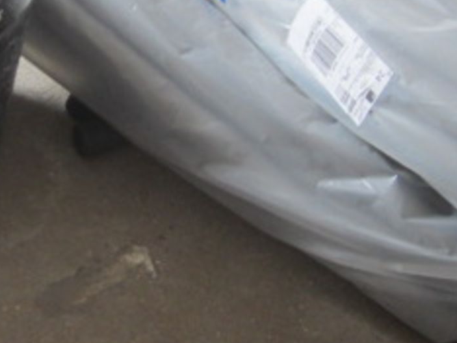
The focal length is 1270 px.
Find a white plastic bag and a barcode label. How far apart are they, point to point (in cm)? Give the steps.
White plastic bag: at (239, 114), depth: about 149.5 cm
Barcode label: at (338, 58), depth: about 138.1 cm
Offset across the image: about 11.5 cm
Depth offset = 149.5 - 138.1 = 11.4 cm
Total distance = sqrt(offset across the image^2 + depth offset^2) = sqrt(11.5^2 + 11.4^2) = 16.2 cm
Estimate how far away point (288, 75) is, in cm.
147.5
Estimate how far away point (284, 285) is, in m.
1.546
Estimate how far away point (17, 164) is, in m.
1.690
